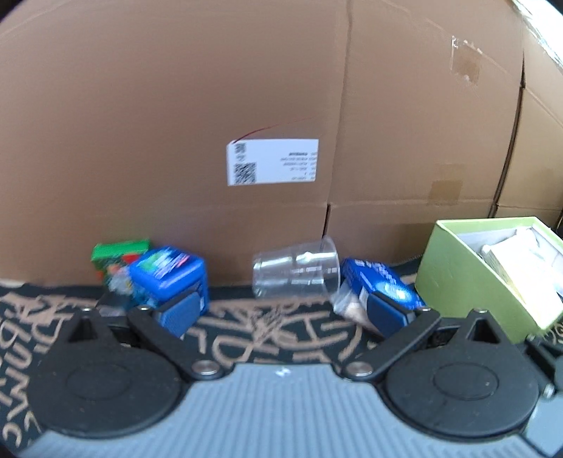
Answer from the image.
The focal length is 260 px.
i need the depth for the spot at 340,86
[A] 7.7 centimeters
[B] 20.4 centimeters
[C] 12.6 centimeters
B
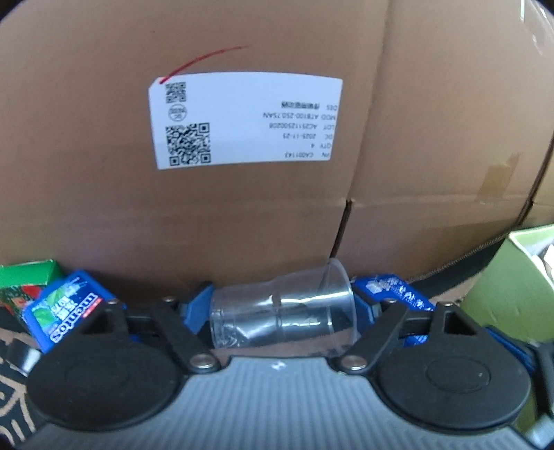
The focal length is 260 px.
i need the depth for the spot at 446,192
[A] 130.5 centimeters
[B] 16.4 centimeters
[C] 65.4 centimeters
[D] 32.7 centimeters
B
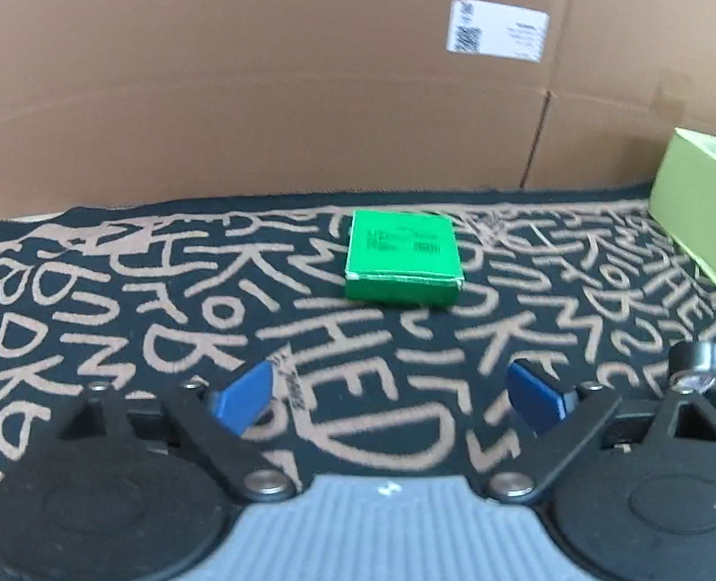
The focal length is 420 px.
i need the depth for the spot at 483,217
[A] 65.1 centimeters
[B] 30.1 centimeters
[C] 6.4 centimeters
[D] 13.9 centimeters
B
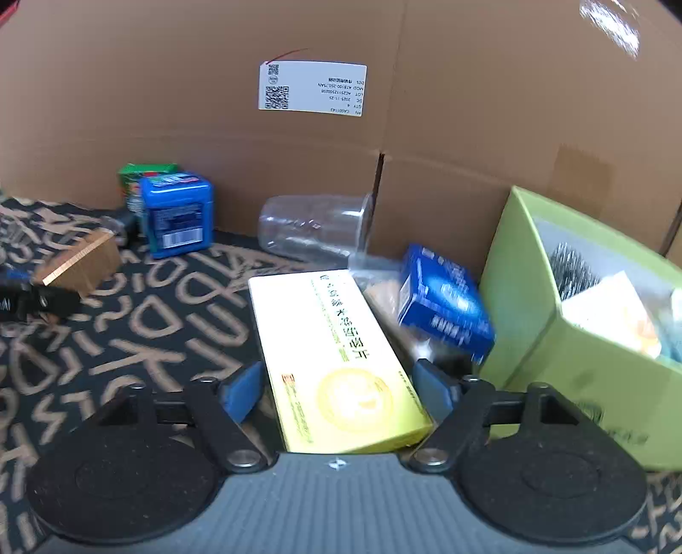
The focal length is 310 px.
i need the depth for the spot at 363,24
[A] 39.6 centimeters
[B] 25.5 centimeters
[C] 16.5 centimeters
C
